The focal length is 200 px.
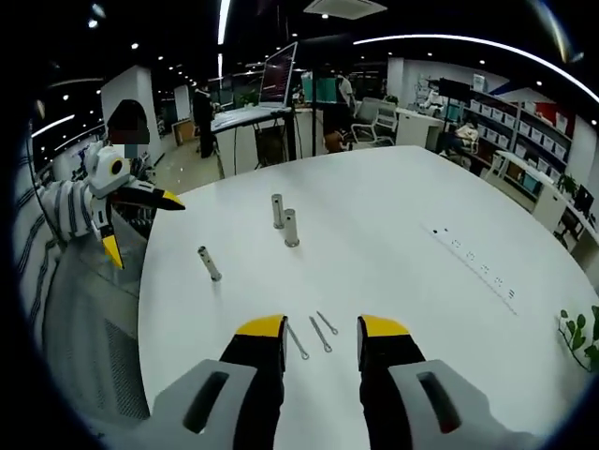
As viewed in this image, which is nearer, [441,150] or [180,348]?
[180,348]

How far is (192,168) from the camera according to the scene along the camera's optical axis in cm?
285.1

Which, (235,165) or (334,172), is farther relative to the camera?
(235,165)

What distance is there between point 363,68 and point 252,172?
5.81 m

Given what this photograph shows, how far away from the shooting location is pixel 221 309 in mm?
243

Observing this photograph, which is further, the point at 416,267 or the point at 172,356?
the point at 416,267

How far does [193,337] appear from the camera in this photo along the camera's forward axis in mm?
204

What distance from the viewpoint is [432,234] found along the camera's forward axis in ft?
1.16

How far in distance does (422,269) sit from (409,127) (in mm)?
3313

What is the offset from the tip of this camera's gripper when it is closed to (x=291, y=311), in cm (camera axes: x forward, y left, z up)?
(12.0, 3.0, -4.7)

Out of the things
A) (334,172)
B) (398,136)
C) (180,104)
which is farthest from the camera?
(180,104)

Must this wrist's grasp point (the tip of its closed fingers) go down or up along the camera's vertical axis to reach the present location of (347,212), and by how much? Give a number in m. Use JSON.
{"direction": "up", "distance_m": 0.098}

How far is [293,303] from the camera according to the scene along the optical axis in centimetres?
25.5

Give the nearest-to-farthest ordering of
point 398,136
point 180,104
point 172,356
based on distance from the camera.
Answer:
1. point 172,356
2. point 398,136
3. point 180,104

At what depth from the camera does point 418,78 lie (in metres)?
3.76

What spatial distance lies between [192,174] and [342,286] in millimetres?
3148

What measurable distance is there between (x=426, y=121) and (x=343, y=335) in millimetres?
3592

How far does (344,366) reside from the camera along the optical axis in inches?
7.33

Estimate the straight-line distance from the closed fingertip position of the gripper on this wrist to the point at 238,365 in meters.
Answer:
0.07

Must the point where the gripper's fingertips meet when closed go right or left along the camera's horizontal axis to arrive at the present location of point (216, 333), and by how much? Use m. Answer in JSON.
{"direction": "left", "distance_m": 0.129}

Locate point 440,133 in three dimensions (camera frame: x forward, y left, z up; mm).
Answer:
(2773, -2385, 1764)

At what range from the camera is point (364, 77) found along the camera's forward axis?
4.21m

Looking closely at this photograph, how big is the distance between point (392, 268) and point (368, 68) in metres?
6.14

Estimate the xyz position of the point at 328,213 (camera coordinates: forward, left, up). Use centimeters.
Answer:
(41.1, -3.5, 3.3)

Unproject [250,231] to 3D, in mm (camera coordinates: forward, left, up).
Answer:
(372, 118, -4)

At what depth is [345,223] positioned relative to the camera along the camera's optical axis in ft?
1.26

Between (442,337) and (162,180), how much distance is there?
12.272 feet
